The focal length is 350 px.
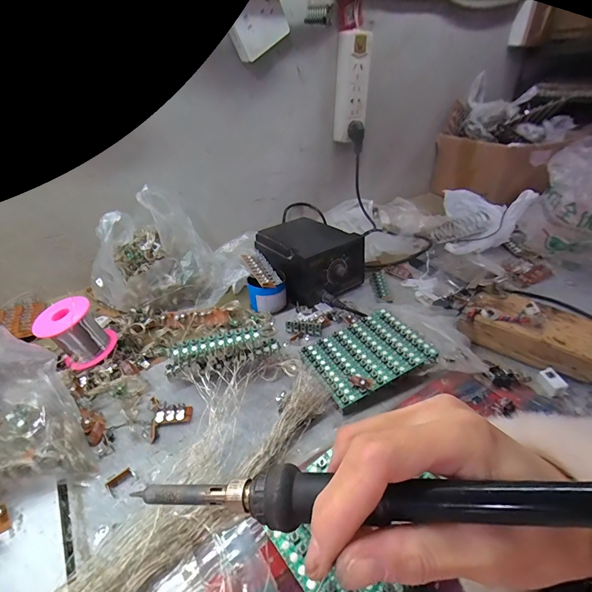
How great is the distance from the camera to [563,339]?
393 millimetres

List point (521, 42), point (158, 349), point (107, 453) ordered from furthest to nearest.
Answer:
point (521, 42) → point (158, 349) → point (107, 453)

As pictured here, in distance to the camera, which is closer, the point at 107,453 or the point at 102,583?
the point at 102,583

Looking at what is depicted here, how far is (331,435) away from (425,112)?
0.691m

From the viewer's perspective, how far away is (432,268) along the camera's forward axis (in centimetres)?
56.4

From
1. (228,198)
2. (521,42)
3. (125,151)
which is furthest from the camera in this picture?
(521,42)

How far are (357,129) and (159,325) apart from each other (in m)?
0.483

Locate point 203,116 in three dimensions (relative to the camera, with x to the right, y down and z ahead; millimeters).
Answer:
(-143, -277, 536)

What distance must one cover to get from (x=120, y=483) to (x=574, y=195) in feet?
2.220

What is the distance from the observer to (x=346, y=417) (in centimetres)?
35.7

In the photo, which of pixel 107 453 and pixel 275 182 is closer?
pixel 107 453

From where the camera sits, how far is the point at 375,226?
28.10 inches

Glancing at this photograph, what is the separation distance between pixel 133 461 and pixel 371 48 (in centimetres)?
67.6

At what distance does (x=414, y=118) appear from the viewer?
73.8cm

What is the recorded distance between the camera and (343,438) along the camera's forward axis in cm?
15.0

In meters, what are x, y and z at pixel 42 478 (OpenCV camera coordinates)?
(-0.217, 0.156, 0.298)

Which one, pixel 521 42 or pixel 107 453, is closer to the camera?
pixel 107 453

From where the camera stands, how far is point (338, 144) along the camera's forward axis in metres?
0.664

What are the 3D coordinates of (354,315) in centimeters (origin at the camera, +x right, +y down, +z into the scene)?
(7.8, 2.6, 46.6)

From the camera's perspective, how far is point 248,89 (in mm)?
542

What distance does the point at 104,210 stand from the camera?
51.7cm

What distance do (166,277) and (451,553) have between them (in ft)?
1.486

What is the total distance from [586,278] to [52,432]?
2.510ft
